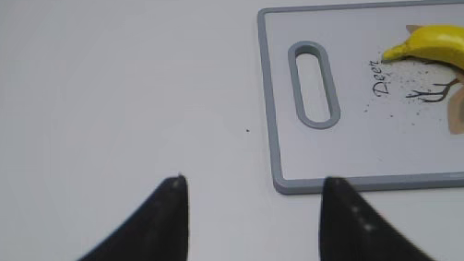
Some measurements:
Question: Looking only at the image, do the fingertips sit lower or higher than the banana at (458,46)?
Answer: In the image, the fingertips appear lower than the banana at (458,46).

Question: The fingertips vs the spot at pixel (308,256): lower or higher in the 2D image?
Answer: In the 2D image, the fingertips appear higher than the spot at pixel (308,256).

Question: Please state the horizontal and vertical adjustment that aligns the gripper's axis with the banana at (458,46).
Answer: Shift 200 mm right and 41 mm down.

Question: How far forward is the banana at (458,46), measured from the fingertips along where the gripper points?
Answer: 327 mm ahead.

